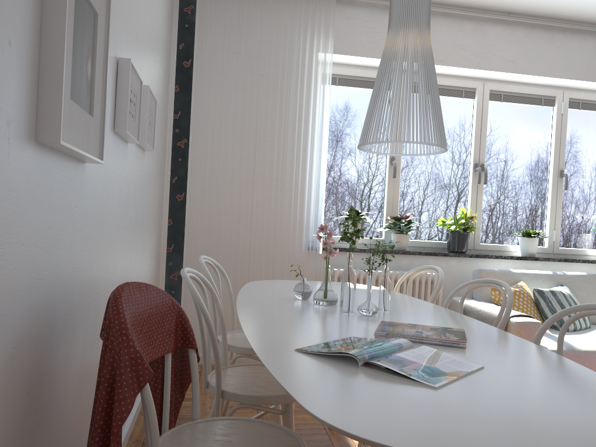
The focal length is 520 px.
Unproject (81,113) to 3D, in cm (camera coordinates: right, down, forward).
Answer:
(-54, -30, 128)

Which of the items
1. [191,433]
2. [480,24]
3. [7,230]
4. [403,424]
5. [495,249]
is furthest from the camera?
[495,249]

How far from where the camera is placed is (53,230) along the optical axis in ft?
4.13

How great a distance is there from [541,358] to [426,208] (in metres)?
3.11

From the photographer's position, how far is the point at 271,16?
12.7ft

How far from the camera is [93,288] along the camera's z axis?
1.72 metres

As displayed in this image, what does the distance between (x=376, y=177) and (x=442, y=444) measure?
12.1 ft

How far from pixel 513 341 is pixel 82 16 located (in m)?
1.54

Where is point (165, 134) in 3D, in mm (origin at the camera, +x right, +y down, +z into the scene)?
(-931, -689, 3614)

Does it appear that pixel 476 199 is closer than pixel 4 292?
No

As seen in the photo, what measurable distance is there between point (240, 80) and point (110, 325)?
2939mm

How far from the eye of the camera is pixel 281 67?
3.89m

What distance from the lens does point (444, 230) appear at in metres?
4.49

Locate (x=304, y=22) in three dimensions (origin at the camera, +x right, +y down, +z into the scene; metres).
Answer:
(0.05, -1.59, 3.91)

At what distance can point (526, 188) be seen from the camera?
15.1ft

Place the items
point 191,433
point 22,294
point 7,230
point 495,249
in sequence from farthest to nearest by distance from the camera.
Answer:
point 495,249 → point 191,433 → point 22,294 → point 7,230

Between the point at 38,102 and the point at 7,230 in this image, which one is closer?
the point at 7,230

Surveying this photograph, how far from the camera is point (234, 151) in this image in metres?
3.88

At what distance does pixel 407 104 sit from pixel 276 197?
7.19 ft

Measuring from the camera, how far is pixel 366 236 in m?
4.38

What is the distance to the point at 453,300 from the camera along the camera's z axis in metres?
3.96

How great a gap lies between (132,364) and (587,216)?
15.3ft

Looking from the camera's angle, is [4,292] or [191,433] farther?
[191,433]
